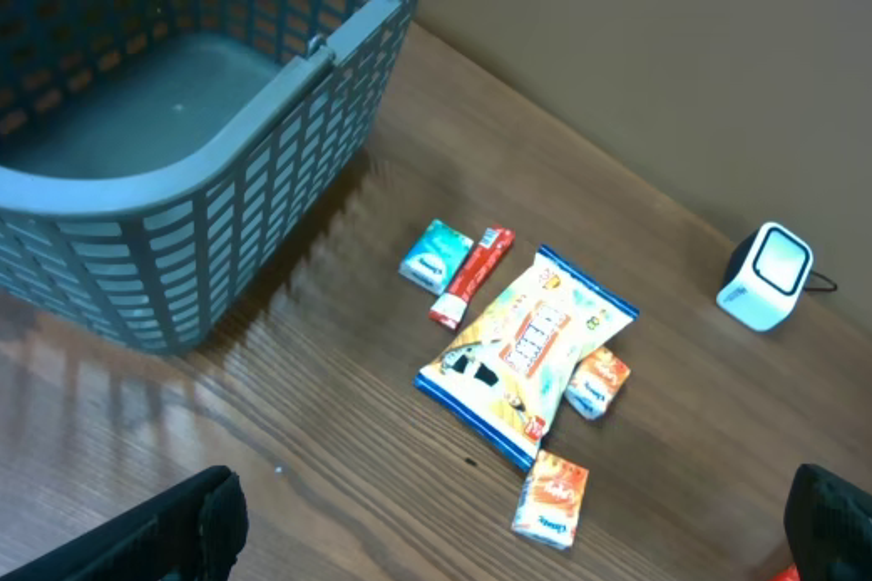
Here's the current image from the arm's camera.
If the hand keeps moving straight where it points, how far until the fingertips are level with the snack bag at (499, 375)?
380 millimeters
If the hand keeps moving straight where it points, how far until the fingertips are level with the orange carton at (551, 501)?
292 millimeters
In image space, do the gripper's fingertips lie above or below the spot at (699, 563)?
above
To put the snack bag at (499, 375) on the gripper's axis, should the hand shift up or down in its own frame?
down
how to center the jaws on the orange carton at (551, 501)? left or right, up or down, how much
33 millimeters right / 307 millimeters down
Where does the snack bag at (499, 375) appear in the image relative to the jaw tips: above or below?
above
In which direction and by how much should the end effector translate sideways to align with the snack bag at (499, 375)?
16 millimeters left
